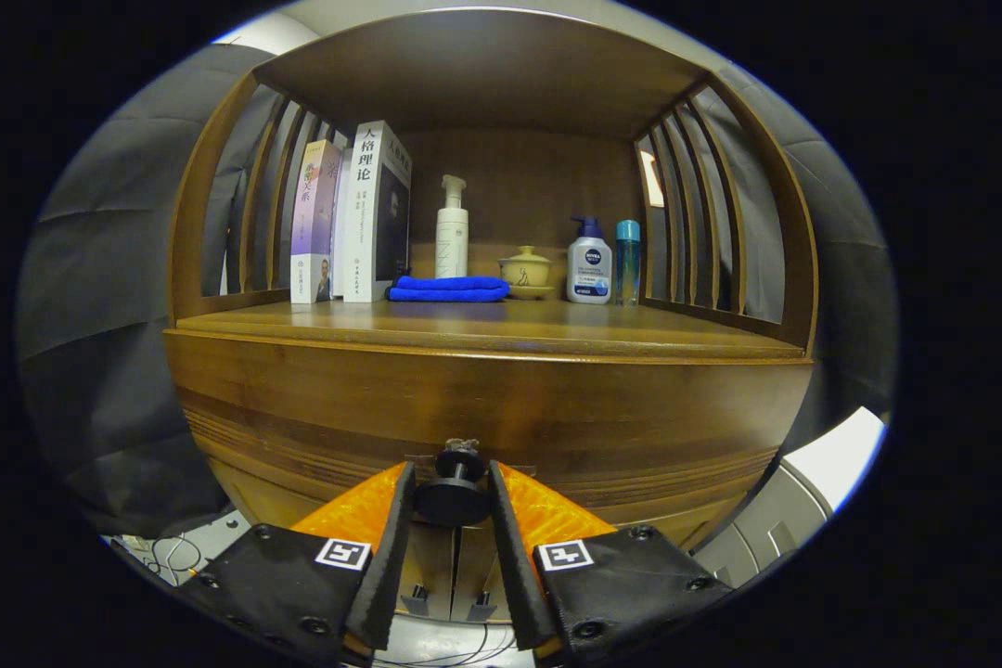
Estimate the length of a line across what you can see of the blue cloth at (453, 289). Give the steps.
Physical size ≈ 13.2 cm
Opposite edges: (390, 289), (508, 289)
Size in pixels = 508 − 390 = 118 px
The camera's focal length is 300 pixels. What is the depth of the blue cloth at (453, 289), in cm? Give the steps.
Depth = focal length × physical size / size in pixels = 300 × 13.2 / 118 = 33.6 cm
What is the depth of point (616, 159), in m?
0.387
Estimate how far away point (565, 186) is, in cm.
42.0
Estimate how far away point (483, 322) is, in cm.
19.3
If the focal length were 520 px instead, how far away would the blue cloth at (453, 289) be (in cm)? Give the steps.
Depth = focal length × physical size / size in pixels = 520 × 13.2 / 118 = 58.2 cm
